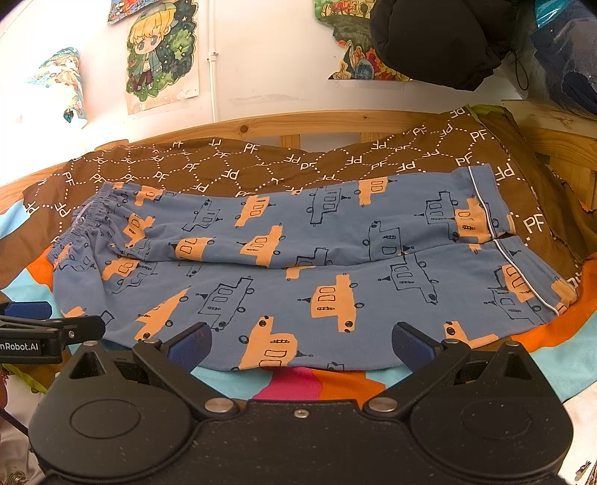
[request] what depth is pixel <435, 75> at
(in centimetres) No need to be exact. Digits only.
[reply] 36
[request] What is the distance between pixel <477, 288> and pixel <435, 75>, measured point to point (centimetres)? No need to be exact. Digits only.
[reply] 37
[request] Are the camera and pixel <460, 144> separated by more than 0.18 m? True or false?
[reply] True
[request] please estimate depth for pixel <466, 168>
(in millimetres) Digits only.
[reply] 332
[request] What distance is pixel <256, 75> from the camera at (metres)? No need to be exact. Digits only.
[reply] 0.60
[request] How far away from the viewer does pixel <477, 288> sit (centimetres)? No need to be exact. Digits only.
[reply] 23
